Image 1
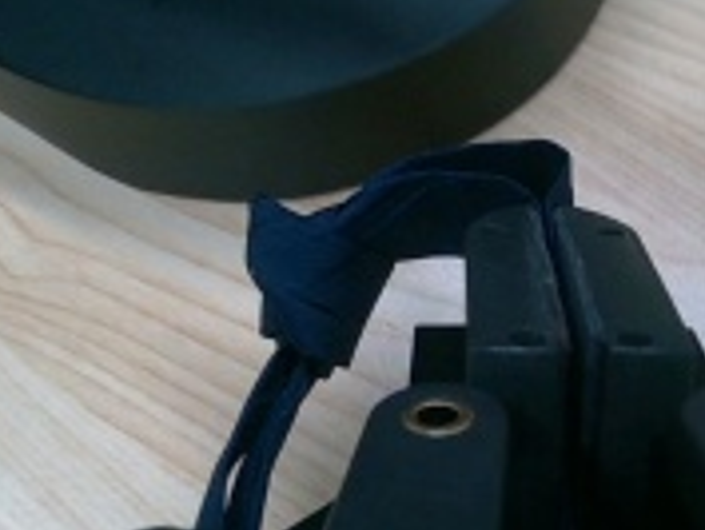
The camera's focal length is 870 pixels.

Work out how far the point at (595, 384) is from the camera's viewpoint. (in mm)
78 mm
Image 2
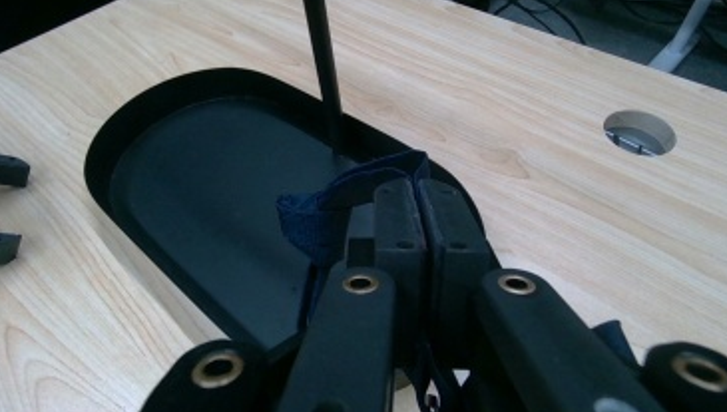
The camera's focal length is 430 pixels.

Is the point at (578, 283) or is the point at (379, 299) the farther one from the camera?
the point at (578, 283)
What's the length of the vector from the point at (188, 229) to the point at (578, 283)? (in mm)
246 mm
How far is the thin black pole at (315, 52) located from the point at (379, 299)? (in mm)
212 mm
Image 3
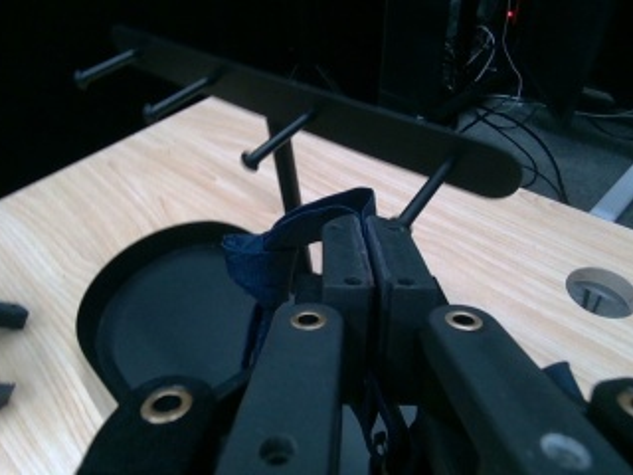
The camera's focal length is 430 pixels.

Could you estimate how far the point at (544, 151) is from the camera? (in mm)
1503 mm
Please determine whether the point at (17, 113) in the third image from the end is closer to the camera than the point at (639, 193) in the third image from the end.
no
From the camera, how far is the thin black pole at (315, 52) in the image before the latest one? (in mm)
251 mm
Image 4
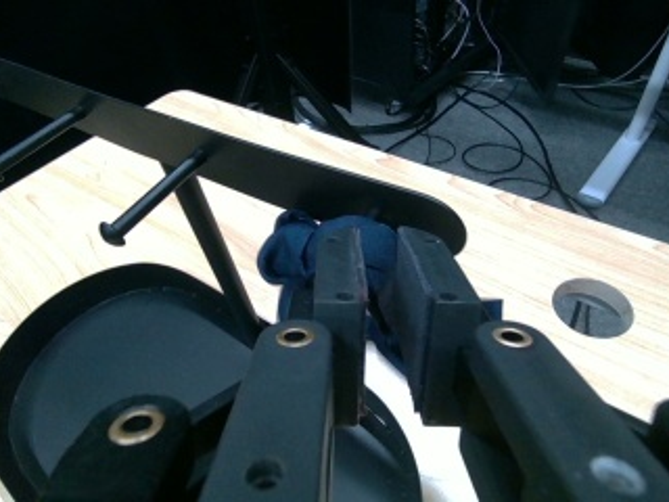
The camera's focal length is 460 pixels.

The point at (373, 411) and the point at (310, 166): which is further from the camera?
the point at (373, 411)
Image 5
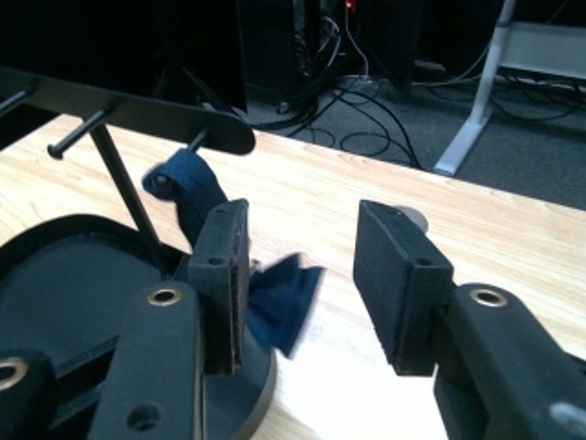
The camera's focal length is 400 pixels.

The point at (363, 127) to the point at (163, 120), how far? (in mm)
1527 mm
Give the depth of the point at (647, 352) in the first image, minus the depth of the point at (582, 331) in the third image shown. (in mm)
-223 mm
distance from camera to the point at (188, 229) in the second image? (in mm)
291 mm
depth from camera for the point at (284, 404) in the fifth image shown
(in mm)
273 mm
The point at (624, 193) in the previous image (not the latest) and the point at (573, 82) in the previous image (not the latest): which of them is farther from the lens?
the point at (573, 82) in the previous image (not the latest)
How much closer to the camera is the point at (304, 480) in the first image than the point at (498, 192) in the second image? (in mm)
152 mm
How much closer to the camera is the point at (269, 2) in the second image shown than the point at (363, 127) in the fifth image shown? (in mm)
1174 mm
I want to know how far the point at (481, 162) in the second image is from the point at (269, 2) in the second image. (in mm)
318 mm
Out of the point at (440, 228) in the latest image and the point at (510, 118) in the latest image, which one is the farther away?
the point at (510, 118) in the latest image
